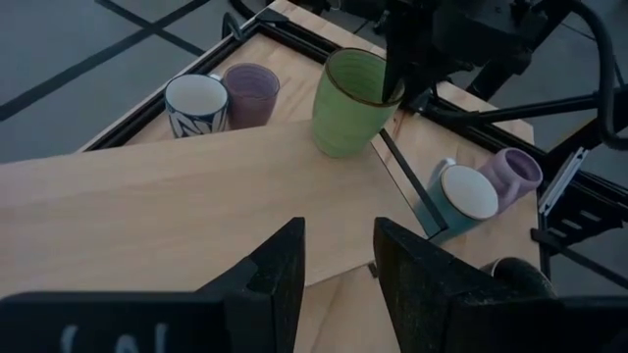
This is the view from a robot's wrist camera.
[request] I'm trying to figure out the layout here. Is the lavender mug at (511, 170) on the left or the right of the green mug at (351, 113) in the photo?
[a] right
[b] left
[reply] a
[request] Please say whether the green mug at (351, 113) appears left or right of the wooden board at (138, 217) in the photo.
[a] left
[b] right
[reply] b
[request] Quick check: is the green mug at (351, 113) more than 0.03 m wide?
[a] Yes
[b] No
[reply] a
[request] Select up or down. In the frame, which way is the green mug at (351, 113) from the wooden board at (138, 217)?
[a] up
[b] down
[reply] a
